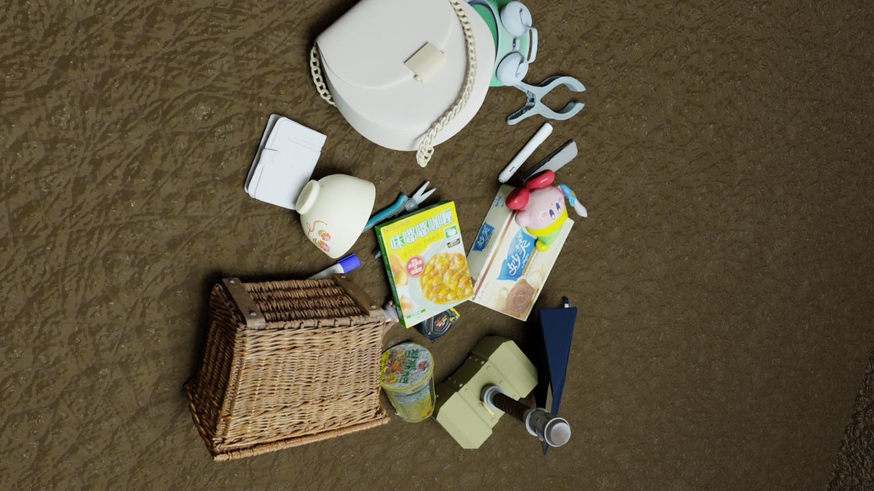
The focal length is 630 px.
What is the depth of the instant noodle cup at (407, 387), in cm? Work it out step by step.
Edge pixels: (408, 342), (408, 422)
True size ≈ 13.4 cm
Size in pixels = 422 - 342 = 80 px
Distance = focal length × true size / size in pixels = 630 × 13.4 / 80 = 105.5 cm
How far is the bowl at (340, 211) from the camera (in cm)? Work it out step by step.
Edge pixels: (336, 173), (336, 259)
True size ≈ 11.6 cm
Size in pixels = 259 - 173 = 86 px
Distance = focal length × true size / size in pixels = 630 × 11.6 / 86 = 85.0 cm
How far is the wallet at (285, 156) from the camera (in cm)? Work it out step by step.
Edge pixels: (299, 123), (268, 203)
True size ≈ 11.5 cm
Size in pixels = √((299 - 268)² + (203 - 123)²) = 86 px
Distance = focal length × true size / size in pixels = 630 × 11.5 / 86 = 84.2 cm
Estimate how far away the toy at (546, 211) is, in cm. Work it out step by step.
Edge pixels: (512, 190), (552, 243)
True size ≈ 11.0 cm
Size in pixels = √((552 - 512)² + (243 - 190)²) = 66 px
Distance = focal length × true size / size in pixels = 630 × 11.0 / 66 = 105.0 cm
